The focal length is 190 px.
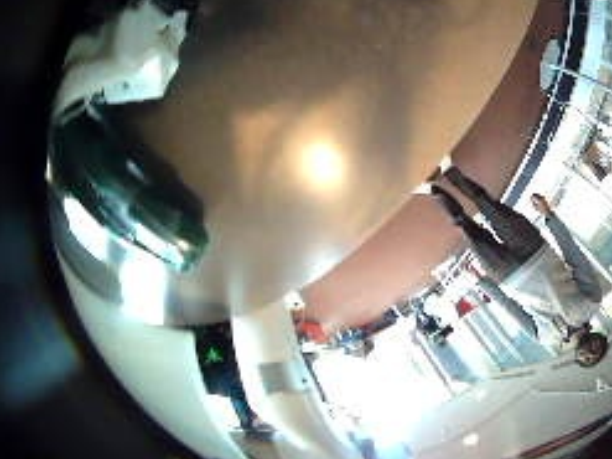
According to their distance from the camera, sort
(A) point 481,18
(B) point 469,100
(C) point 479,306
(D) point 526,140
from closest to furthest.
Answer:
(A) point 481,18
(B) point 469,100
(D) point 526,140
(C) point 479,306

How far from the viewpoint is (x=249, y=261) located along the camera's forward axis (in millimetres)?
126

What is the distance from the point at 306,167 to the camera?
0.08 meters

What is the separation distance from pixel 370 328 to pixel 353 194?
4.93 m

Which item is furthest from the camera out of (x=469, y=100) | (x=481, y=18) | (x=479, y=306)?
(x=479, y=306)

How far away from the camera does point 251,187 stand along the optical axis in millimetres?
82

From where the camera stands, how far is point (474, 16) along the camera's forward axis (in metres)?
0.02

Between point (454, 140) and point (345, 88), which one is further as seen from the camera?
point (454, 140)

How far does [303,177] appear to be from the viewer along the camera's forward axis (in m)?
0.08

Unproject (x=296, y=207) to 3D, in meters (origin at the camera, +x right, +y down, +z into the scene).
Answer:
(-0.005, -0.011, 0.095)

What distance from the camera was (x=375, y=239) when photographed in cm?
149.5

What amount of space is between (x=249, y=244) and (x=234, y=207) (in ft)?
0.09

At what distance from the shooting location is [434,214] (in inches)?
57.16

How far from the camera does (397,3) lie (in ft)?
0.09

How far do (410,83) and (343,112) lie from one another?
0.03 m

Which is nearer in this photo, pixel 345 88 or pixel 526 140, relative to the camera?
pixel 345 88

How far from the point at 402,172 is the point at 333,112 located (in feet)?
0.17

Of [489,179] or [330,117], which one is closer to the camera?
[330,117]

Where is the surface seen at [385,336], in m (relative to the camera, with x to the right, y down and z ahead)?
(1.533, 2.539, 3.920)

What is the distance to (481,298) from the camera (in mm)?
2275

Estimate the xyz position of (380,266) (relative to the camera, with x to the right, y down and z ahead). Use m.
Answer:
(0.763, 0.433, 1.958)

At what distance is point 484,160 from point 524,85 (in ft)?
2.88

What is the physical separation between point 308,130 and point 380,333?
15.989 ft
